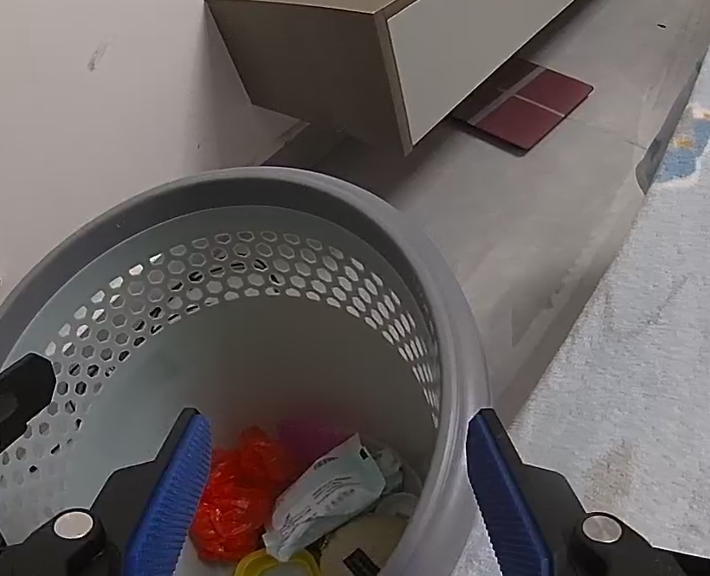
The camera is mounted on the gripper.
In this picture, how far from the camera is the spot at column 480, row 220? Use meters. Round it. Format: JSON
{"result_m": 0.82}
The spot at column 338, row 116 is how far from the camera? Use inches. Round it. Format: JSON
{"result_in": 27}
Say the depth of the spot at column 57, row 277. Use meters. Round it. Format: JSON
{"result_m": 0.27}
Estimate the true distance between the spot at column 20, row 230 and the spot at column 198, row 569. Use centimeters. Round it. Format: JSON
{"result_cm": 51}
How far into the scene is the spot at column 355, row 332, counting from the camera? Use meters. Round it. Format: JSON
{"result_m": 0.31}
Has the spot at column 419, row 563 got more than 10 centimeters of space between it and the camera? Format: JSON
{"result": true}
